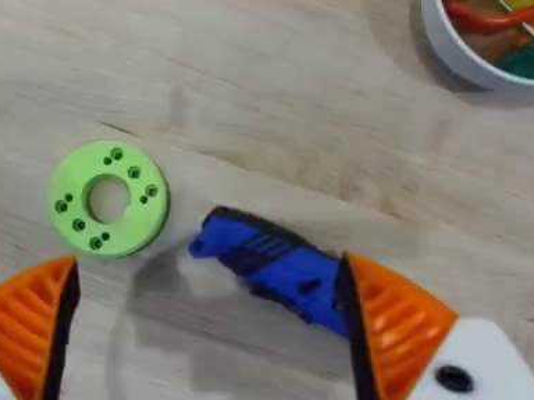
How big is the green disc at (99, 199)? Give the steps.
Real size ≈ 9.0 cm
Opposite edges: (47, 199), (167, 199)
Apparent size = 167 − 47 = 120 px
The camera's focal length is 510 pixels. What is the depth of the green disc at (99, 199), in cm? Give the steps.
Distance from the camera = focal length × real size ÷ apparent size = 510 × 9.0 ÷ 120 = 38.2 cm
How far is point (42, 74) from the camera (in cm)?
40.6
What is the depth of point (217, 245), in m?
0.364
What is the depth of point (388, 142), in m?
0.405
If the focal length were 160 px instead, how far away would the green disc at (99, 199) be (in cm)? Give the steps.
Distance from the camera = focal length × real size ÷ apparent size = 160 × 9.0 ÷ 120 = 12.0 cm
